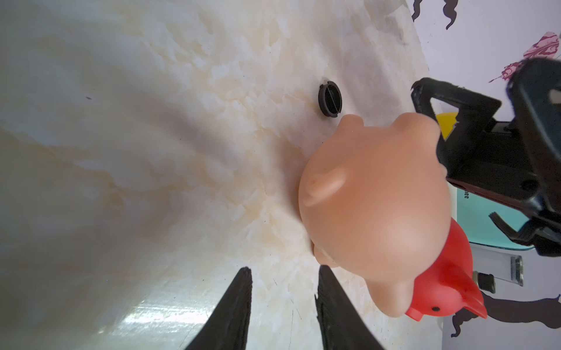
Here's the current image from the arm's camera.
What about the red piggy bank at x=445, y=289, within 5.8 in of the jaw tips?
no
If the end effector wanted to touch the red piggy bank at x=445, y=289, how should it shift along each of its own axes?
6.2 in right, 3.8 in down, 2.2 in forward
